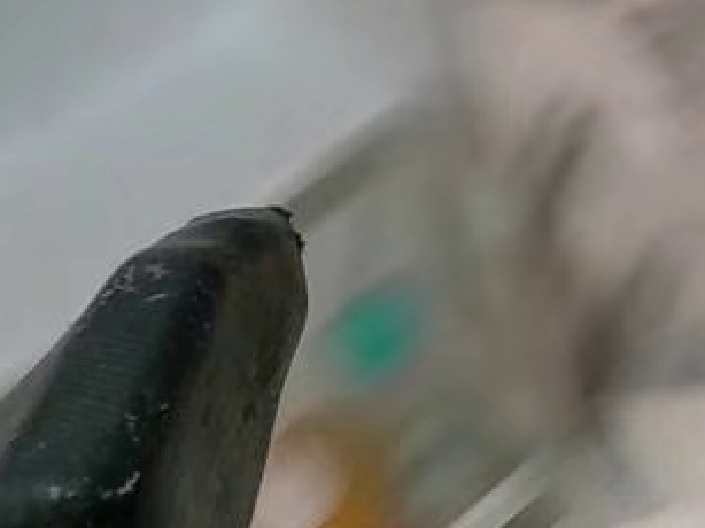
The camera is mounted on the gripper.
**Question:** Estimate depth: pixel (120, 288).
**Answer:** Its depth is about 7.7 centimetres.

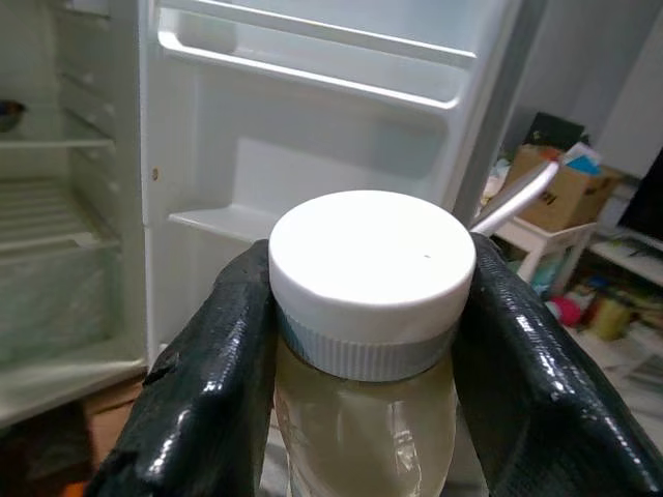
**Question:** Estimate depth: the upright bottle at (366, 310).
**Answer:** Its depth is about 6.2 centimetres.

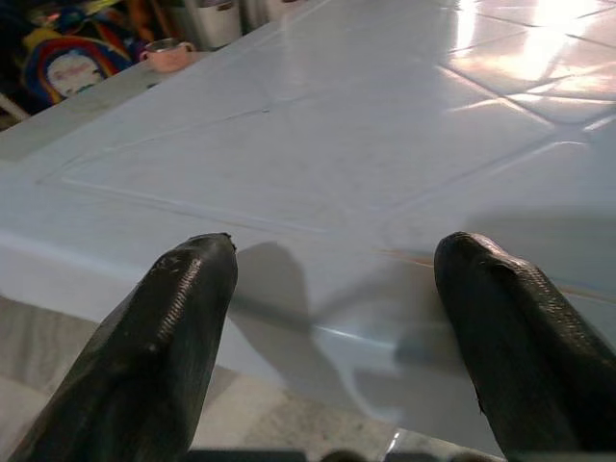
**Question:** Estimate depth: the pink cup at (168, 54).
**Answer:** Its depth is about 110.7 centimetres.

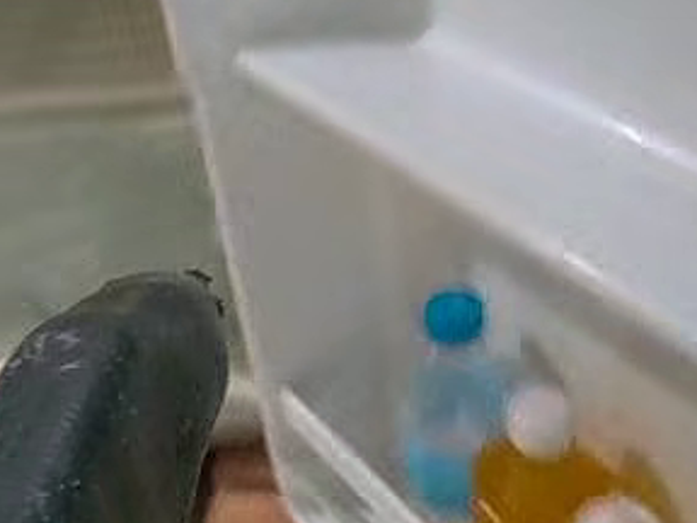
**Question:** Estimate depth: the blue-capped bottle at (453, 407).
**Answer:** Its depth is about 46.8 centimetres.

